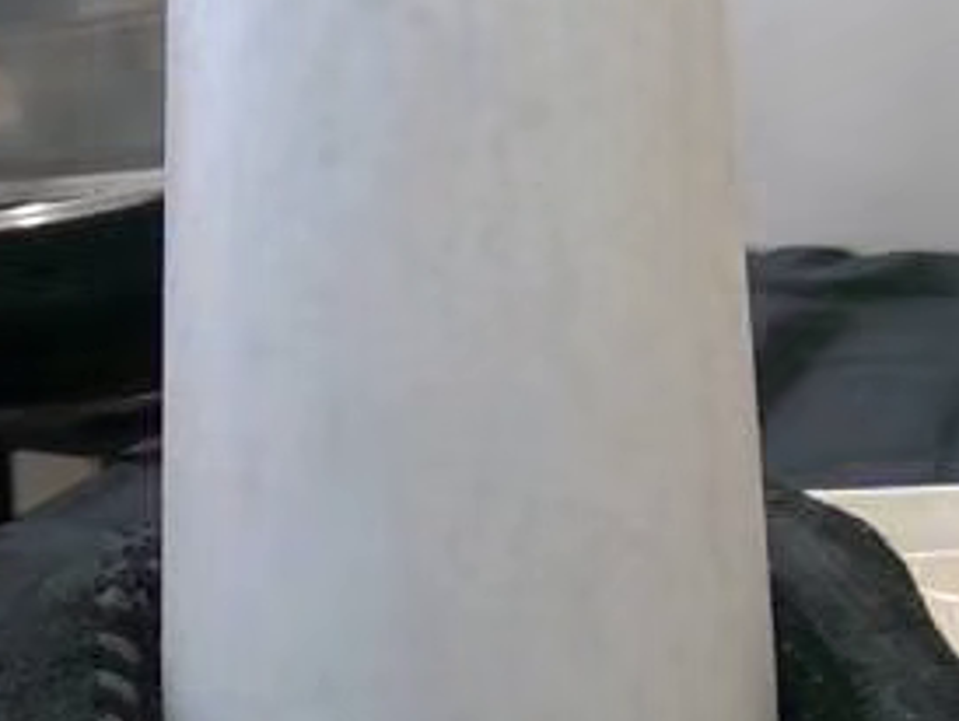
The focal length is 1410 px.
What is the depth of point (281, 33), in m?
0.07
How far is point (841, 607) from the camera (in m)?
0.07
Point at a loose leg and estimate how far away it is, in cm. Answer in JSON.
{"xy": [460, 579], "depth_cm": 6.6}
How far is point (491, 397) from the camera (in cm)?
6.6
